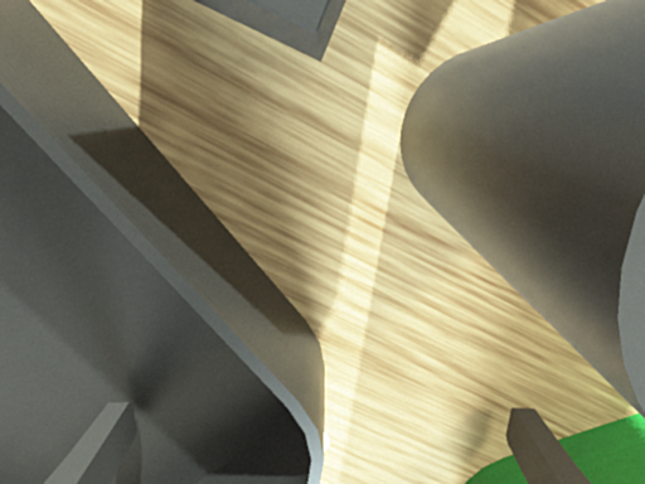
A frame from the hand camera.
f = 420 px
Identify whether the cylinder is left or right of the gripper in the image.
right
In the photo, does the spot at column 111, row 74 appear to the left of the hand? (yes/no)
Yes.
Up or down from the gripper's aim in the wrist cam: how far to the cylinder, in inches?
up by 3.1
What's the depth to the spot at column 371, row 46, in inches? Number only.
3.6
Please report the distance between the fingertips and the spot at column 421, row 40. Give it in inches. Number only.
3.8
